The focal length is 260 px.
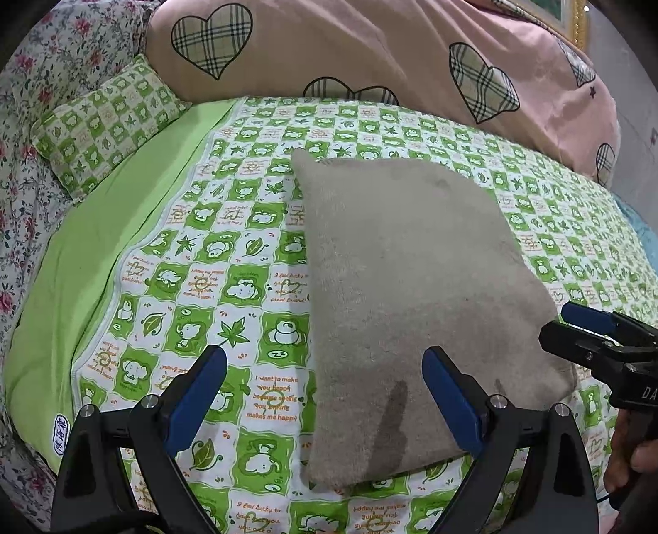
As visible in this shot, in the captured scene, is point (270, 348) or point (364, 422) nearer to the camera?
point (364, 422)

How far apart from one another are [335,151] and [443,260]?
0.257 metres

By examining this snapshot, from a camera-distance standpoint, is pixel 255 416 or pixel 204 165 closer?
pixel 255 416

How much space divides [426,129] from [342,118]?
0.163 metres

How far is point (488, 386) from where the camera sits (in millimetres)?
128

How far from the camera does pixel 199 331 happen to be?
18.2 centimetres

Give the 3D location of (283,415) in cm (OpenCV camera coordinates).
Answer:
(-3.0, 9.8, 14.7)

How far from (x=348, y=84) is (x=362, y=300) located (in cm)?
48.6

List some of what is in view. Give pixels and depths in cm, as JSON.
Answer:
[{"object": "folded grey fleece garment", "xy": [412, 296], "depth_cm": 15.2}]

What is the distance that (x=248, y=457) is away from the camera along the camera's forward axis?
0.125 m

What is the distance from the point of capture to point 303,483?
0.116 metres

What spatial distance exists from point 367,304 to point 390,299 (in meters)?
0.015

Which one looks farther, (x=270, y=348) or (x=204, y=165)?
(x=204, y=165)

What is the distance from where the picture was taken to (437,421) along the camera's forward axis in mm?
117

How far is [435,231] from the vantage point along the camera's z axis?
192 millimetres

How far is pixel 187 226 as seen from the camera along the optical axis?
25.4 cm

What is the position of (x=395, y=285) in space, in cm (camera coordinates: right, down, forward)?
(4.2, 1.1, 15.7)

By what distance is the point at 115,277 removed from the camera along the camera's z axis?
0.641ft
